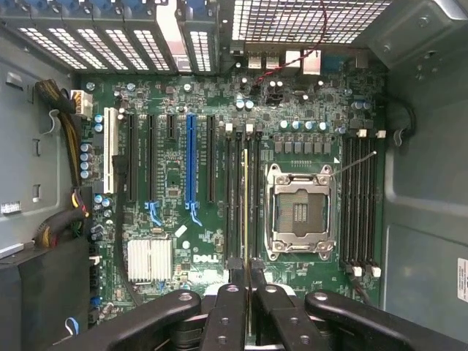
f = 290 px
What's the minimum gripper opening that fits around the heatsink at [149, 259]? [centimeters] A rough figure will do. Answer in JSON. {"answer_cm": 5}
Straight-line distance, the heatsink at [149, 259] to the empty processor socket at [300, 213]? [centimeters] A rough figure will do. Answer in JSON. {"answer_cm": 17}
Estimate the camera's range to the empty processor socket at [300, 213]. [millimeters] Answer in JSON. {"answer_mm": 307}
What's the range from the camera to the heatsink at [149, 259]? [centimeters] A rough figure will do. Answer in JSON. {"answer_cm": 30}
